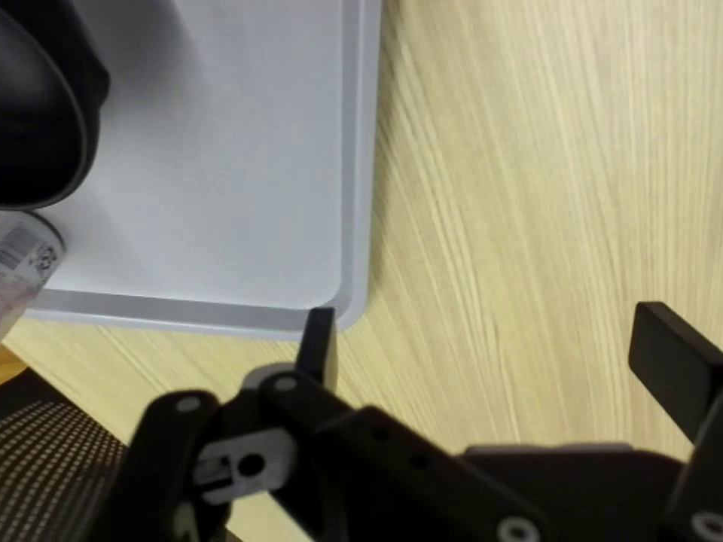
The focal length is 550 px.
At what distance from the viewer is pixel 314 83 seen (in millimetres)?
293

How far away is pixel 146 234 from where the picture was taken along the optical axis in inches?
14.90

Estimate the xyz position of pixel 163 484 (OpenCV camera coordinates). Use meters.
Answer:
(-0.030, 0.033, 0.086)

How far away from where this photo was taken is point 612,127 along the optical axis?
297 millimetres

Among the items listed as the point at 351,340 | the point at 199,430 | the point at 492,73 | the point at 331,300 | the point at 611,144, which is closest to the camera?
the point at 199,430

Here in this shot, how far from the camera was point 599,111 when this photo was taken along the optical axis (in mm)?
291

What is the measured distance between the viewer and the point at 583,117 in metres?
0.295

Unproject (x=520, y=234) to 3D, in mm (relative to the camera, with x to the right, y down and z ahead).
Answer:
(103, -24, 353)

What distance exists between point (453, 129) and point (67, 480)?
0.838 m

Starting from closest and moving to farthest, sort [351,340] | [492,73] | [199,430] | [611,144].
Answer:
[199,430]
[492,73]
[611,144]
[351,340]

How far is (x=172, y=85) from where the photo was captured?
302 mm

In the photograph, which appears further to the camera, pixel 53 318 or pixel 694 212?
pixel 53 318

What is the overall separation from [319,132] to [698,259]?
25.8 cm

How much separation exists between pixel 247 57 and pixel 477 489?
26.6 centimetres

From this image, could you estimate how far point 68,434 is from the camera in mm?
883

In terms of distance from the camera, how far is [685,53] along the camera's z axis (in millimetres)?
267

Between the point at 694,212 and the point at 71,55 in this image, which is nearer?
the point at 71,55

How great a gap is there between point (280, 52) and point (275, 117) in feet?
0.122

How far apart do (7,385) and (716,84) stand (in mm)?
980

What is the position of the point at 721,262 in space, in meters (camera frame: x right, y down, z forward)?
(0.236, -0.006, 0.353)

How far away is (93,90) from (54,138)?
0.051 m

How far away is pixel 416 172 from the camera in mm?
329
